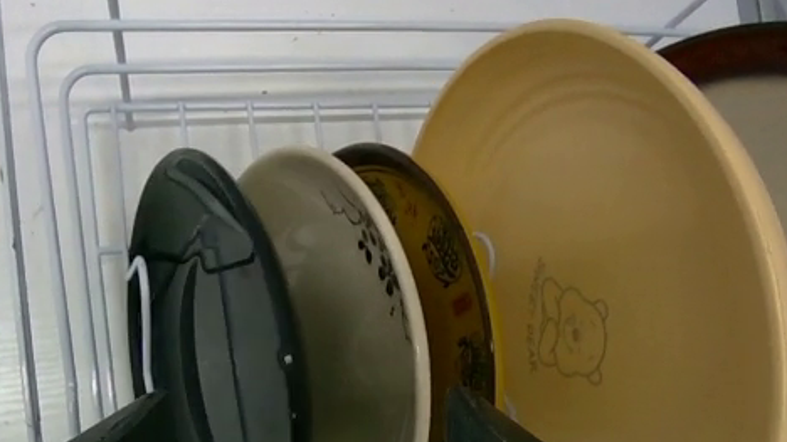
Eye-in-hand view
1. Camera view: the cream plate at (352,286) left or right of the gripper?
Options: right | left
right
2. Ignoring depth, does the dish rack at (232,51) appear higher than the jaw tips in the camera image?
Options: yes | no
yes
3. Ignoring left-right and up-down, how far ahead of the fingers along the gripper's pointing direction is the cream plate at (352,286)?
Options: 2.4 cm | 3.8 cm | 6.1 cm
6.1 cm
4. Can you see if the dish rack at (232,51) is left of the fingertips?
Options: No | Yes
Yes
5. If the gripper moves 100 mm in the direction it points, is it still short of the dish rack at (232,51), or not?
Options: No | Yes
Yes
